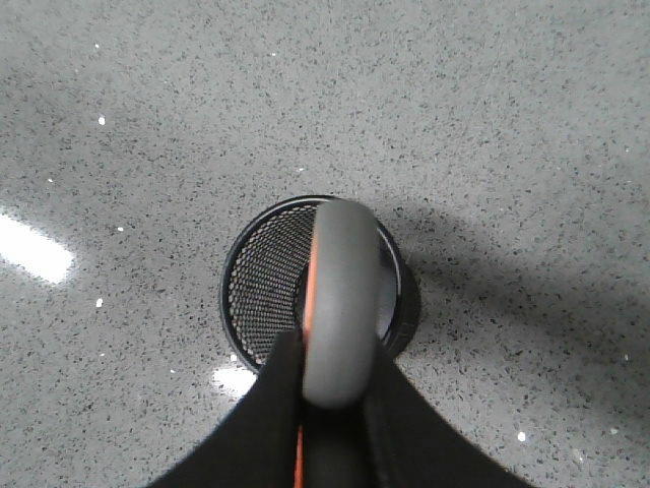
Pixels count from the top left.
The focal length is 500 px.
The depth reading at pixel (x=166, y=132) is 38.6 centimetres.
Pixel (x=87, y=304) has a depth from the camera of 37.0 centimetres.
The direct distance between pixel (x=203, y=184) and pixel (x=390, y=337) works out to 21.0 centimetres.
